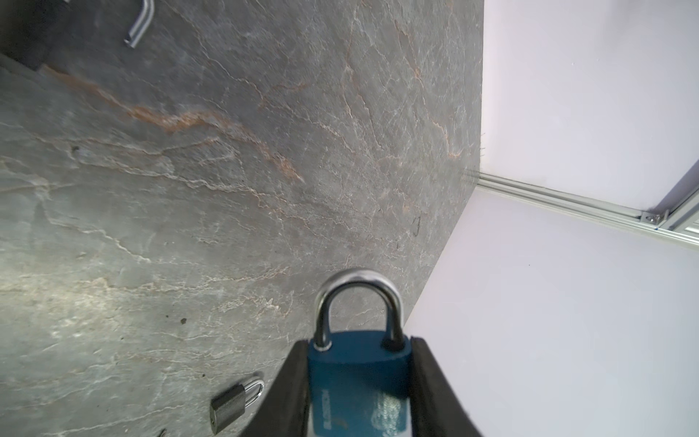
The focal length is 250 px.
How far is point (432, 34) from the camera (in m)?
0.307
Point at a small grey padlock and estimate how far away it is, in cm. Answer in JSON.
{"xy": [235, 403], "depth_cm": 23.1}
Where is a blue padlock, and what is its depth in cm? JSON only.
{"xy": [358, 378], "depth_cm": 8.4}
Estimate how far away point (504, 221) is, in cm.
67.5
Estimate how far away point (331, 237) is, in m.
0.279
